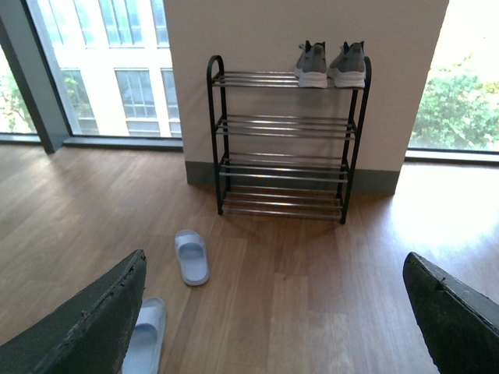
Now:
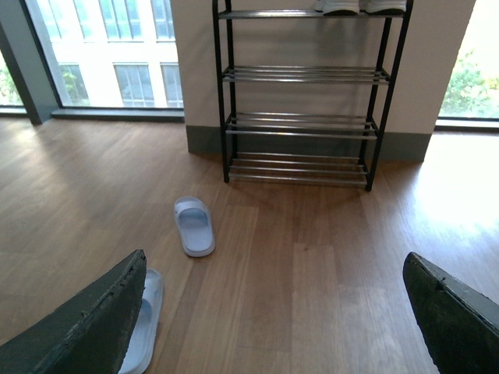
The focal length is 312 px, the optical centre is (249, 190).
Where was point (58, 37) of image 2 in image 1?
[60, 43]
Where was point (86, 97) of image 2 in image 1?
[87, 102]
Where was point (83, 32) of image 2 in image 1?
[84, 38]
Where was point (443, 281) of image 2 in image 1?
on the gripper
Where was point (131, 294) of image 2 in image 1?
on the gripper
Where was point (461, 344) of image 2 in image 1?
on the gripper
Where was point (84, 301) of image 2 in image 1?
on the gripper
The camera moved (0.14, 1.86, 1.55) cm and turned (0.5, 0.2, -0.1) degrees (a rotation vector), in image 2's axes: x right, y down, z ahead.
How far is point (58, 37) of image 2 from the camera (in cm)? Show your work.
Match in image 1: (60, 43)
Lens distortion: small
With the camera's turn undone = (60, 43) rotated by (-0.5, -0.2, 0.1) degrees = (60, 46)
Shift in y = 46 - 37 = 9 px, too small to triangulate
Depth ≈ 158.7 cm
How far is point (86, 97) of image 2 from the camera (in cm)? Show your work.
Match in image 1: (87, 102)
Lens distortion: small
With the camera's turn undone = (87, 102) rotated by (-0.5, -0.2, 0.1) degrees = (86, 104)
Shift in y = 104 - 97 = 7 px, too small to triangulate
Depth ≈ 174.2 cm
